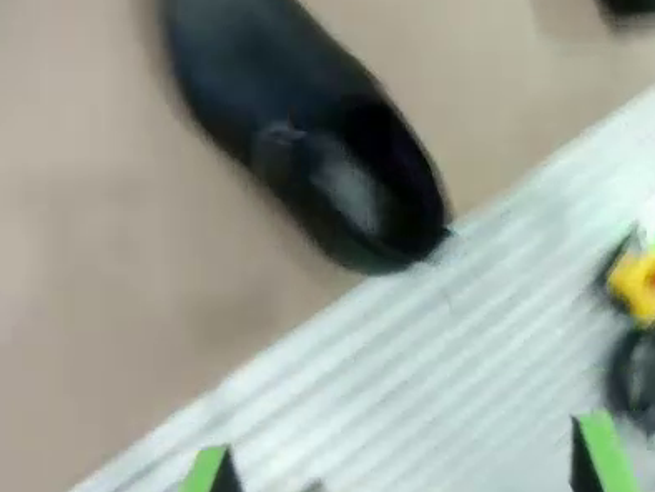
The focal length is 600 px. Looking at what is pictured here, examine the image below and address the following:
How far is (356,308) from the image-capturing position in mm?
590

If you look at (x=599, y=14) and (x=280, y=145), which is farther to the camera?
(x=599, y=14)

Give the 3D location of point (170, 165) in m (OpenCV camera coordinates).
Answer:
(-0.103, -0.052, 0.383)

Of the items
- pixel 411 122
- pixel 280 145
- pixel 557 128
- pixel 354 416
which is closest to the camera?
pixel 280 145

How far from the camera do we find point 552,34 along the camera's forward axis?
0.50 m

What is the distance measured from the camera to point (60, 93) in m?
0.35

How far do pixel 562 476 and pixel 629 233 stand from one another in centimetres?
33.6

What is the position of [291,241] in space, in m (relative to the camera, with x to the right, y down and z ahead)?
(-0.025, -0.003, 0.416)

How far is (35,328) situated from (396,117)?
0.847 ft

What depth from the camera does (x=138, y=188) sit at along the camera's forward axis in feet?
1.23

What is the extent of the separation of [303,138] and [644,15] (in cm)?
37.6

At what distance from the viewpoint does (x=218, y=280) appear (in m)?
0.40

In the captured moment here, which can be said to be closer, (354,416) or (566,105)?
(566,105)

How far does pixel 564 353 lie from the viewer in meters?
0.70

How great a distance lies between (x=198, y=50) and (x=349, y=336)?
0.33 meters

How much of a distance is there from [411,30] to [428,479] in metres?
0.47

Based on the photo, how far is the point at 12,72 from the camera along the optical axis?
34.0 cm

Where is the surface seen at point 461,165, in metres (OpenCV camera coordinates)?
(0.104, -0.064, 0.466)

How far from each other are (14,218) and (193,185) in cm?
12.0

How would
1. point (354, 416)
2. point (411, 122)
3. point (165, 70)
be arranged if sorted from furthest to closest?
point (354, 416)
point (411, 122)
point (165, 70)

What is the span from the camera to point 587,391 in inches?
28.23

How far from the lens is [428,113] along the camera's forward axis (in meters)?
0.45

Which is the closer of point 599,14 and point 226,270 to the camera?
point 226,270
